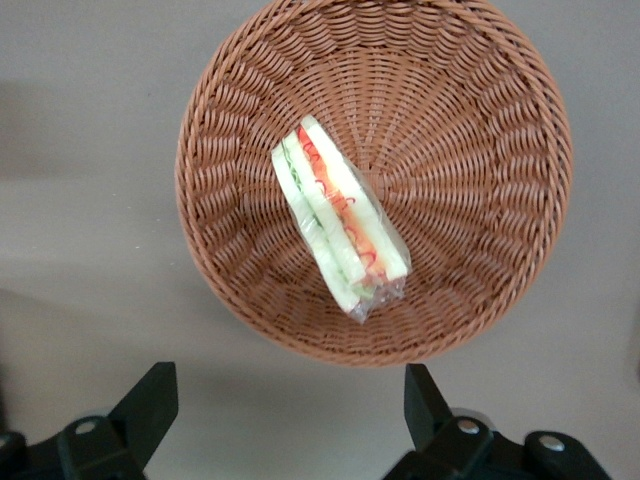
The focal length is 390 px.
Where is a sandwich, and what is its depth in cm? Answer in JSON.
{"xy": [340, 225], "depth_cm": 24.5}
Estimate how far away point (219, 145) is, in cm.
30.5
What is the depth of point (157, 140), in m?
0.339
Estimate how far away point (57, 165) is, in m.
0.349
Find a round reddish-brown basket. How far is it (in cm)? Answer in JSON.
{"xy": [480, 149], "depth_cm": 31.4}
